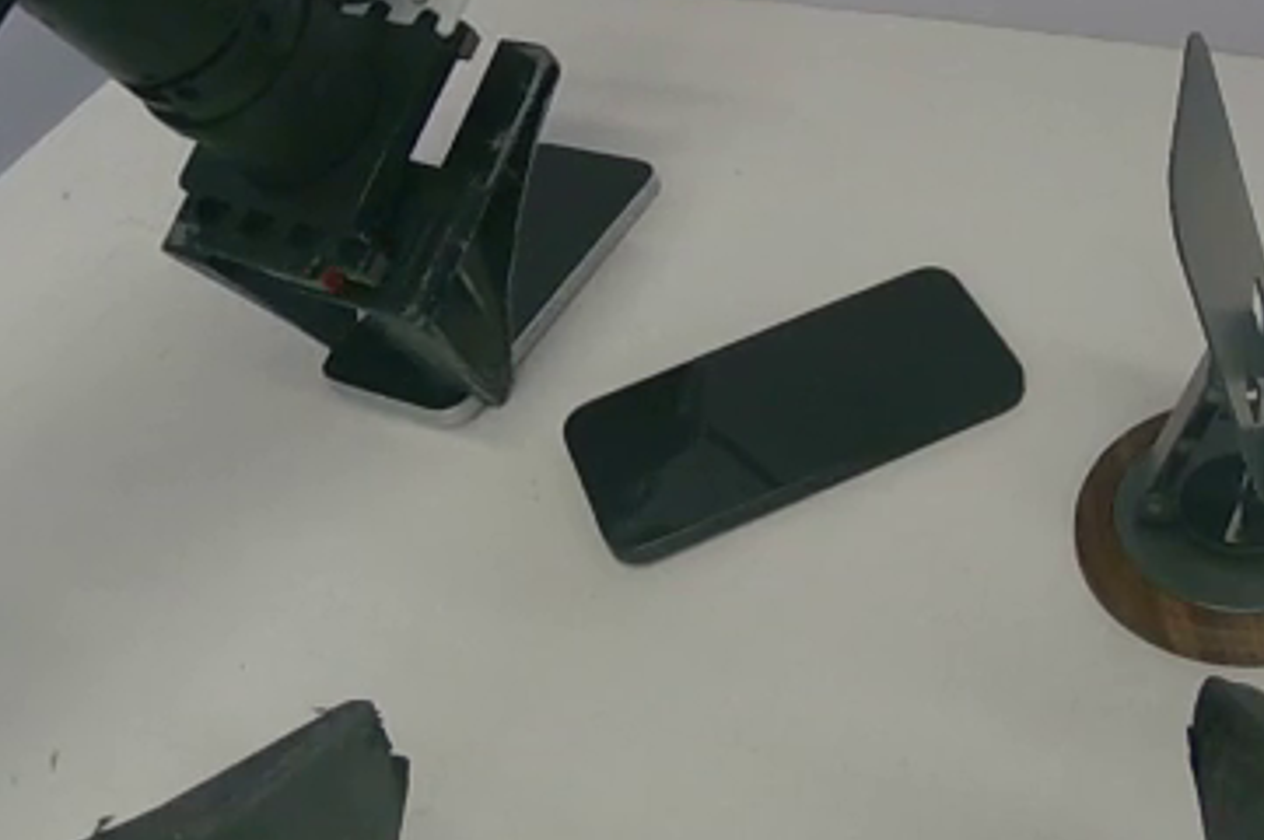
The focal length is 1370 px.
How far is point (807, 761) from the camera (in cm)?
38.2
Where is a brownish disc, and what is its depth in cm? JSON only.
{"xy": [1213, 635], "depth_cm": 37.4}
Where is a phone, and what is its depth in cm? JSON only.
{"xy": [894, 369], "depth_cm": 45.5}
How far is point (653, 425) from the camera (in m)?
0.459
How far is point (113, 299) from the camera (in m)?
0.576
